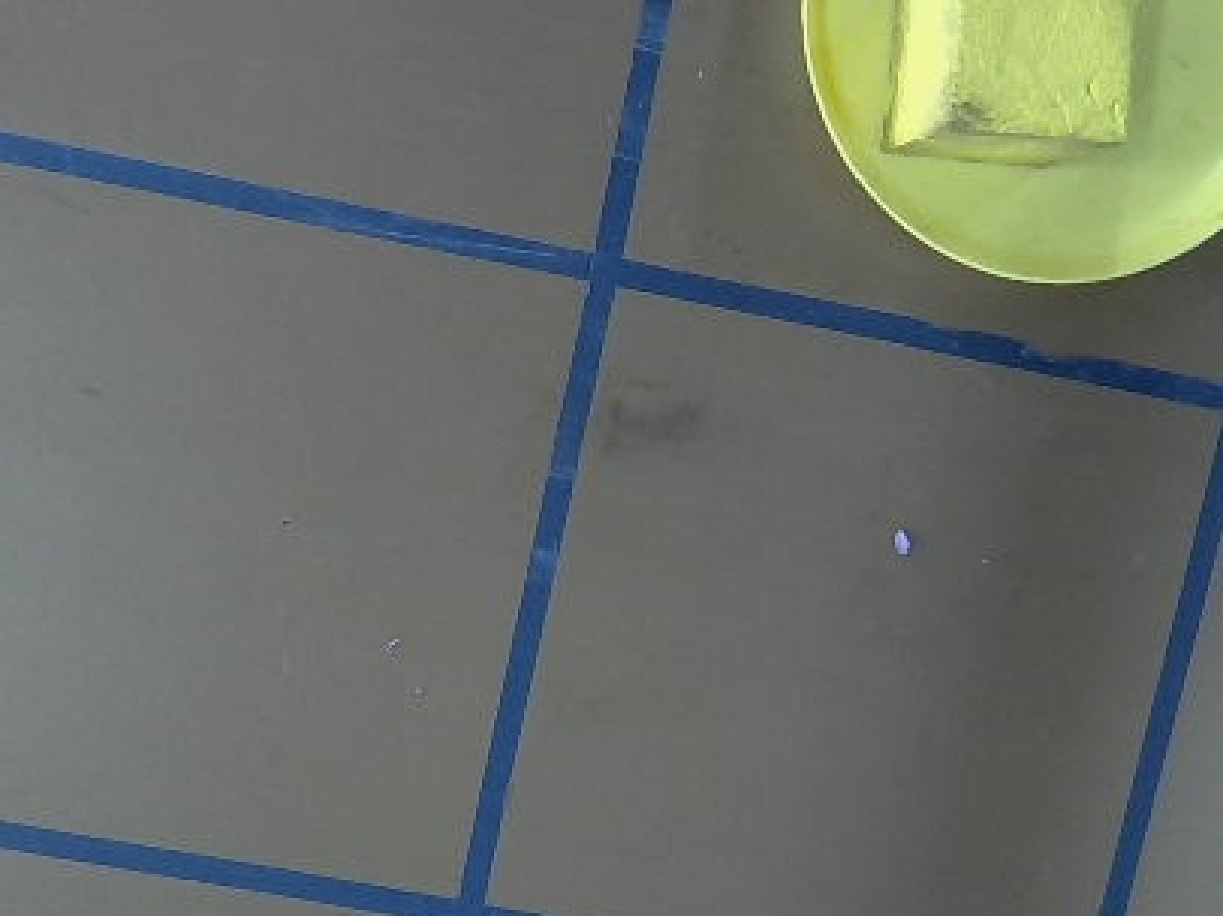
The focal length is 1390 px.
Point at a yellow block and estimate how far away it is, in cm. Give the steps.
Location: (1016, 43)
Edge pixels: (891, 37), (1135, 57)
Span in pixels = sqrt((1135 - 891)**2 + (57 - 37)**2) = 245 px
Actual span ~ 8.0 cm
Depth = focal length * actual span / span in pixels = 1390 * 8.0 / 245 = 45.4 cm
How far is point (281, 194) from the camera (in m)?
0.482
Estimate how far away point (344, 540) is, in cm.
49.5
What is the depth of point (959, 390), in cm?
50.1
